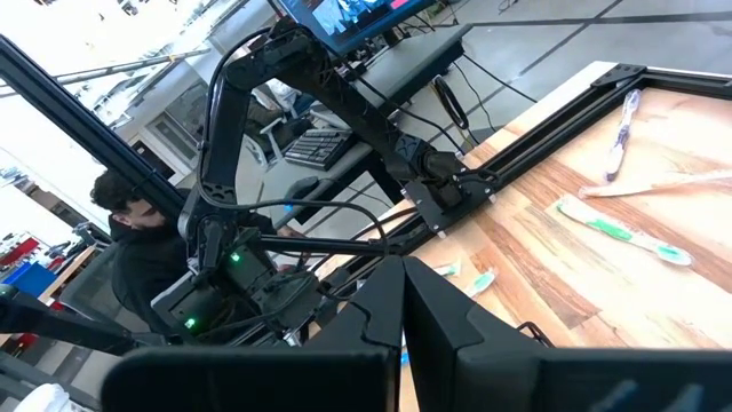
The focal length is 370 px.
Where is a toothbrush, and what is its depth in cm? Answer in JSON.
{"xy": [570, 206], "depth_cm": 52.6}
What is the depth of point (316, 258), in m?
0.86
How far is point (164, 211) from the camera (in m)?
0.57
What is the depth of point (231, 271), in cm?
44.6
